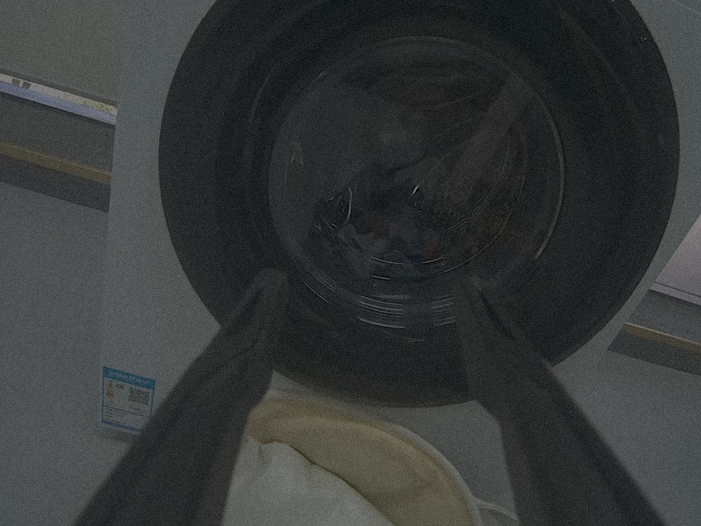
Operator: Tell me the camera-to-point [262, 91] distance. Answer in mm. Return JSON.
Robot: {"estimate_mm": 379}
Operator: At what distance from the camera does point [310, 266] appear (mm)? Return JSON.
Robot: {"estimate_mm": 501}
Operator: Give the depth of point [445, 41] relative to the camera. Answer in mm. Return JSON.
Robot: {"estimate_mm": 366}
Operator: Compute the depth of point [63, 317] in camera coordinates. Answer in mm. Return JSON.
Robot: {"estimate_mm": 820}
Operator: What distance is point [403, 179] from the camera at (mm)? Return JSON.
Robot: {"estimate_mm": 477}
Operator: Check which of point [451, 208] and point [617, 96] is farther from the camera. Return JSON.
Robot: {"estimate": "point [451, 208]"}
